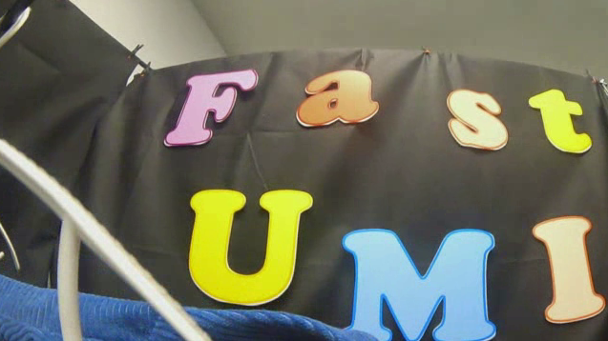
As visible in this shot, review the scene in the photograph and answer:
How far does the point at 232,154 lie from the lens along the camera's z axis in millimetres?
767

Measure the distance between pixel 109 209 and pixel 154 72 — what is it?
619mm

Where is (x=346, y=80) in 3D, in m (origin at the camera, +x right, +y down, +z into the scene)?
(0.111, -0.294, 0.835)

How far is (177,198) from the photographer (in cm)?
72.5

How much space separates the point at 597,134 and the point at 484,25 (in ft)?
5.56

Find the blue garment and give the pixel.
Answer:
(158,340)

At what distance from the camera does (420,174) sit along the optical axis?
65.5cm

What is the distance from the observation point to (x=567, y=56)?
1675 mm

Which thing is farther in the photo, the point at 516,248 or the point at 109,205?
the point at 109,205

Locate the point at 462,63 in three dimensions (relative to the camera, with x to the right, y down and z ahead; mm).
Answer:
(477, -412, 831)

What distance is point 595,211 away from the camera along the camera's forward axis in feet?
1.64

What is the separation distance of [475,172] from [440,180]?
95 millimetres

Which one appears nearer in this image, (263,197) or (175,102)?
(263,197)

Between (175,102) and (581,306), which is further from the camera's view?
(175,102)

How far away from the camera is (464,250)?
551 millimetres

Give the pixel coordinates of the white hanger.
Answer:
[71,289]

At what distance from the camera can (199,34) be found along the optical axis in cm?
214.3

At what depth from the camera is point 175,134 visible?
82.4 cm

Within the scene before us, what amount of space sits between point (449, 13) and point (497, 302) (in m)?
2.21
